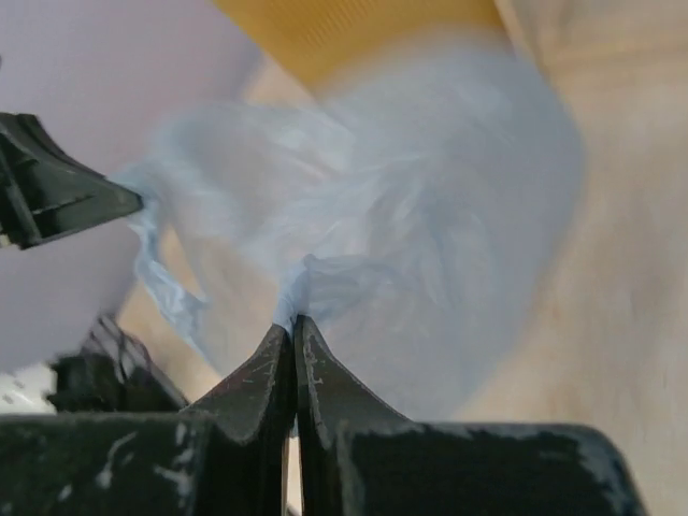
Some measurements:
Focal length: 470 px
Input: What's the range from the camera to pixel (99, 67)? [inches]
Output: ~29.3in
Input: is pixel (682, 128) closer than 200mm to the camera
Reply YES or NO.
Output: NO
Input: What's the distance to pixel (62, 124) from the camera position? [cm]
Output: ~72.8cm
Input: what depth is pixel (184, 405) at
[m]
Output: ~0.610m
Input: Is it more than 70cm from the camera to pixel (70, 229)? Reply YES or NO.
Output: NO
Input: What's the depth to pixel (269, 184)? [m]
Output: ~0.233m
